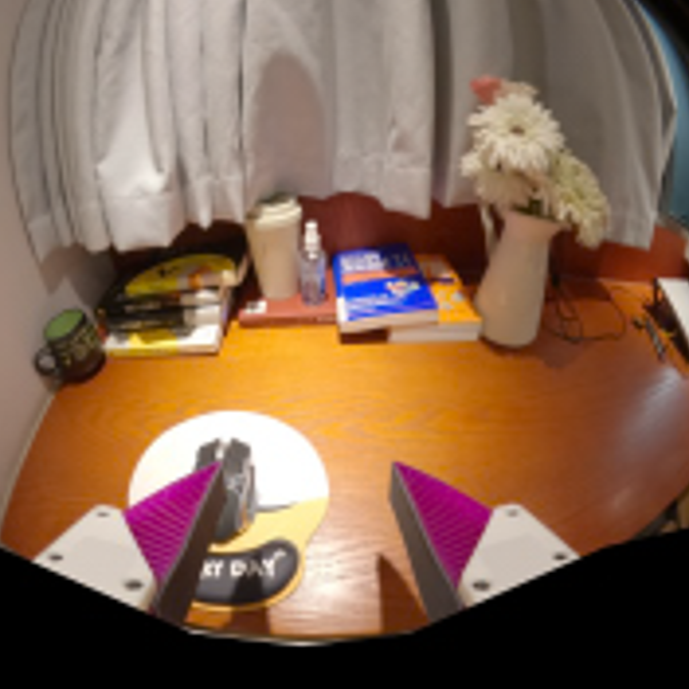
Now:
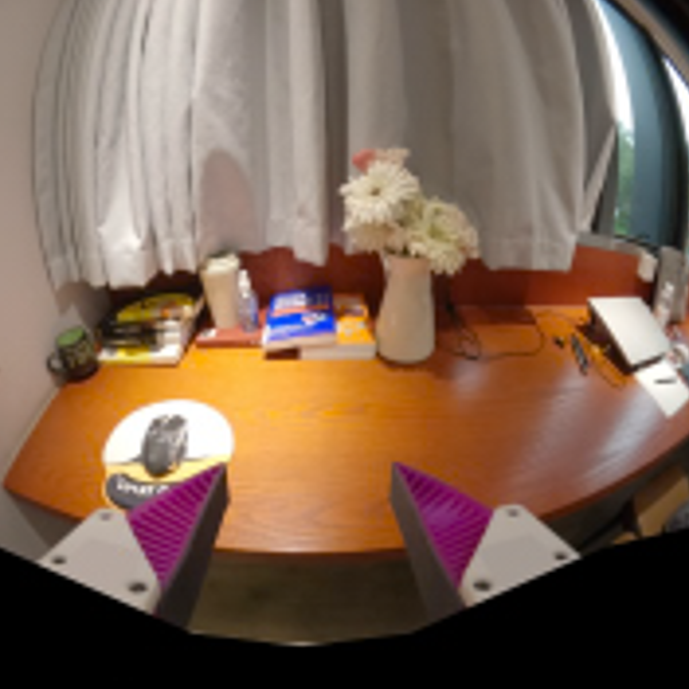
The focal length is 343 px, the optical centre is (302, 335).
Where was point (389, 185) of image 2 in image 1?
[535, 125]
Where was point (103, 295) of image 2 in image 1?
[106, 261]
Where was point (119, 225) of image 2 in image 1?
[129, 157]
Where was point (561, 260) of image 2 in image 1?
[644, 237]
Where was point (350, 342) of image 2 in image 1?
[452, 320]
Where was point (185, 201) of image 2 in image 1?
[233, 121]
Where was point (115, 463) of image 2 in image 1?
hidden
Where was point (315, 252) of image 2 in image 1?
[418, 200]
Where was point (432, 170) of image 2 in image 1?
hidden
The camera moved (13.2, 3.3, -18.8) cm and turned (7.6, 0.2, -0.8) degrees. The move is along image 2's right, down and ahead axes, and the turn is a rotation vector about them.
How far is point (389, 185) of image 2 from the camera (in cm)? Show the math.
Same point in image 1: (535, 125)
Lens distortion: too large to triangulate
Depth by eye ~ 47.4 cm
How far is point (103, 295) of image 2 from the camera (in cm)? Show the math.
Same point in image 1: (106, 261)
Lens distortion: too large to triangulate
Depth by eye ~ 83.6 cm
